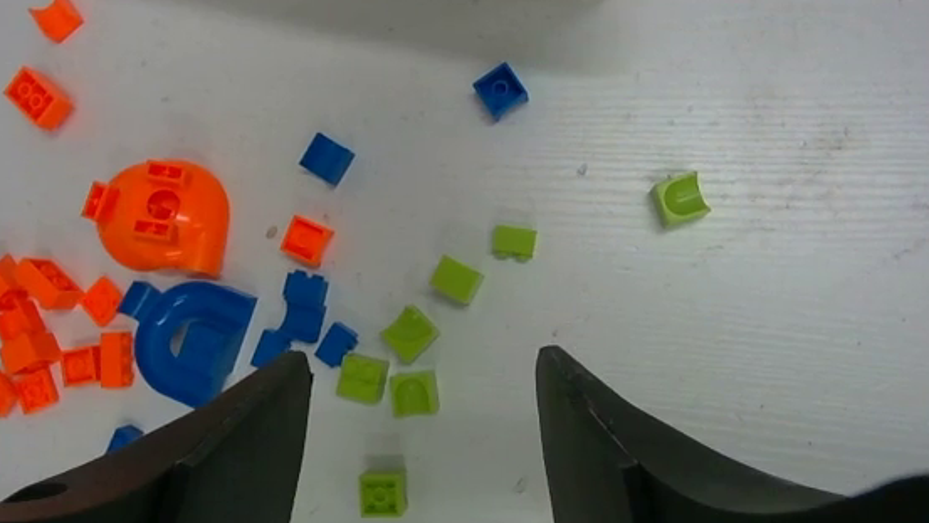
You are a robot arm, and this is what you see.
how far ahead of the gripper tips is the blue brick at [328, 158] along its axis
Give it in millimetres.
129 mm along the approach axis.
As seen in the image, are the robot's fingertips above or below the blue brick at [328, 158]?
In the image, the robot's fingertips are below the blue brick at [328, 158].
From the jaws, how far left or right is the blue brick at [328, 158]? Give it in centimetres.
About 4.1 cm left.
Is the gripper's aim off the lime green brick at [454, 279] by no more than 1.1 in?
Nope.
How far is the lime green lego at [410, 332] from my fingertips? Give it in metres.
Looks like 0.109 m.
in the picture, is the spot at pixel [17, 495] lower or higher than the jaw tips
The spot at pixel [17, 495] is lower in the picture.
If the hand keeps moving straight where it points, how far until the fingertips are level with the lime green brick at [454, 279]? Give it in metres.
0.078 m or so.
